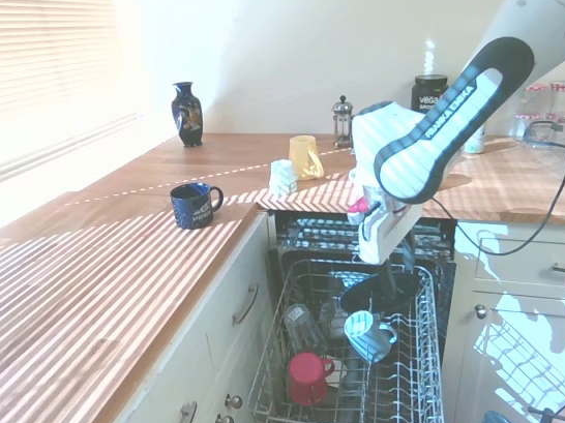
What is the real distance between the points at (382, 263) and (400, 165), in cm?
24.4
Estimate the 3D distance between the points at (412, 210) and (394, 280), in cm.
13.8
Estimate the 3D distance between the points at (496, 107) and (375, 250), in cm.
30.1
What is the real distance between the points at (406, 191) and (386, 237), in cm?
15.9
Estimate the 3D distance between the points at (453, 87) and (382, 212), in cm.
26.7
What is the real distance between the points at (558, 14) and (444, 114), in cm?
15.5
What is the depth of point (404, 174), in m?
0.568
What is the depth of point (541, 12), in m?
0.462
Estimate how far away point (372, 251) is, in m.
0.697
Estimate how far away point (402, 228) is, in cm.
75.9
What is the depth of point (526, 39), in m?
0.471
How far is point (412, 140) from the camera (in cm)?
55.6
